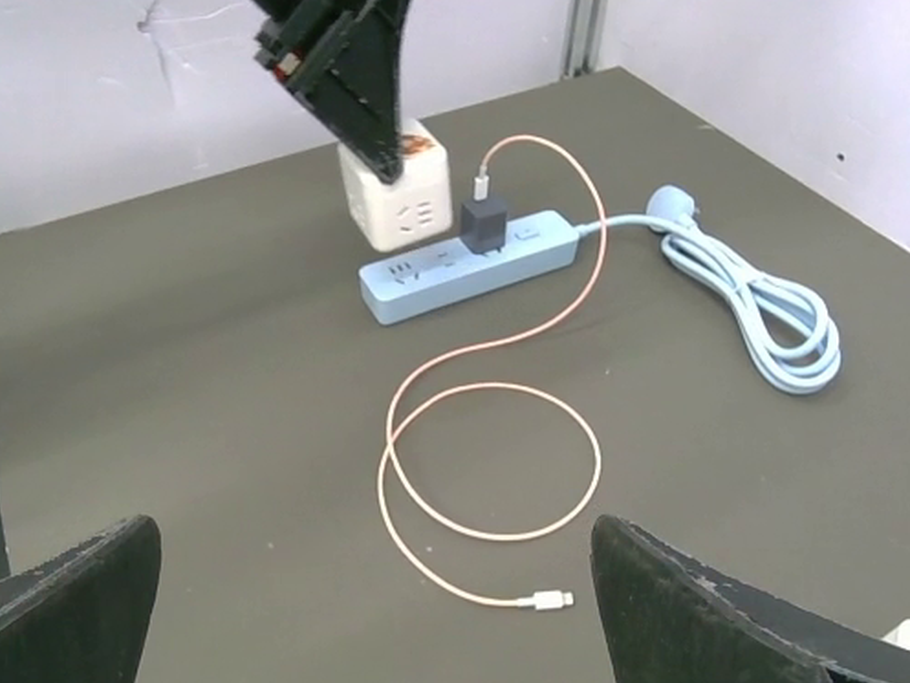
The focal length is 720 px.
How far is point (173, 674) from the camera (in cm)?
37.3
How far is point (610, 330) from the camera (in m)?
0.528
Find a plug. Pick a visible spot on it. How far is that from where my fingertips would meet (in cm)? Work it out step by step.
Where the fingertips would meet: at (375, 534), depth ~ 14.9 cm
Plug: at (396, 215), depth ~ 44.6 cm
Ahead = object depth - fingertip depth = 44.6 - 14.9 = 29.7 cm
Right of the fingertips ~ 0.6 cm
Down from the fingertips ~ -15.8 cm
Distance = sqrt(ahead**2 + right**2 + down**2) = sqrt(29.7**2 + 0.6**2 + (-15.8)**2) = 33.6 cm
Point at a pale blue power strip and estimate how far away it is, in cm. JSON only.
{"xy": [407, 284], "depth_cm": 52.5}
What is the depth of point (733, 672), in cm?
9.0
